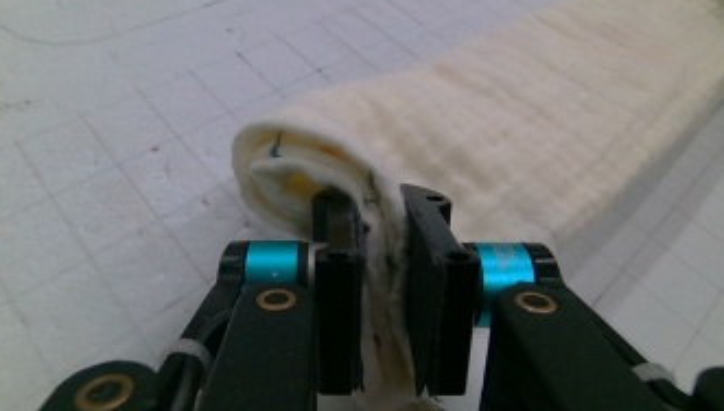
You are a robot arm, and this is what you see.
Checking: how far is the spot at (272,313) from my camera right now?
0.07 meters.
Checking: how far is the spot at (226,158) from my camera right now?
0.15 meters.
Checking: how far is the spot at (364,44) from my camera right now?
0.19 meters.
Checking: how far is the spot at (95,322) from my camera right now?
0.11 meters.
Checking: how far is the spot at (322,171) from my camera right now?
0.10 meters.
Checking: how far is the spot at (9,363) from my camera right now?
0.10 meters.
